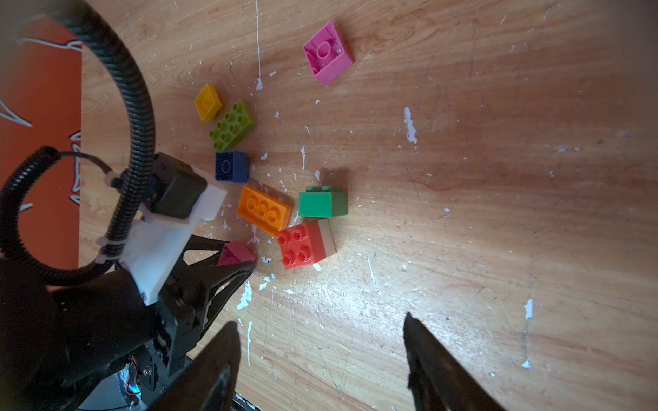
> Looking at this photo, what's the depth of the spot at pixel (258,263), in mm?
Roughly 270 mm.
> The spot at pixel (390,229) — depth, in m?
About 0.198 m.
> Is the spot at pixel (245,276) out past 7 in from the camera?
Yep
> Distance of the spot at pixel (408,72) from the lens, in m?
Roughly 0.187 m.
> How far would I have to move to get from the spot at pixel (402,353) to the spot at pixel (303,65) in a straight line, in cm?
About 26.2 cm apart.
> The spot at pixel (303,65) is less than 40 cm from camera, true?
Yep
